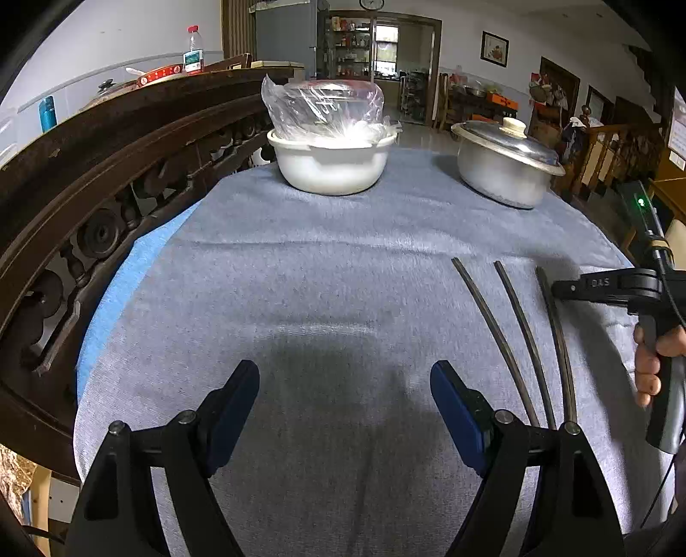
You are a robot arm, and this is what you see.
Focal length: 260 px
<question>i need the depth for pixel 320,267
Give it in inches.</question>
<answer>Around 9.5 inches.</answer>
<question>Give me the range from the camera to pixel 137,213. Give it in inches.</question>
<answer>Around 10.0 inches.</answer>
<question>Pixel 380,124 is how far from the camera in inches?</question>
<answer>Around 11.0 inches.</answer>
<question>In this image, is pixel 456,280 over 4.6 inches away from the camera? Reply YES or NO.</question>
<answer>YES.</answer>
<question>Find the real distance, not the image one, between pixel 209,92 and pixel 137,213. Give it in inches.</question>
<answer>Around 9.4 inches.</answer>
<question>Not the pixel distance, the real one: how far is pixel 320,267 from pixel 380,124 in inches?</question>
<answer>Around 8.0 inches.</answer>
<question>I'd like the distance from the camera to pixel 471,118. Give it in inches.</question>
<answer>Around 117.6 inches.</answer>
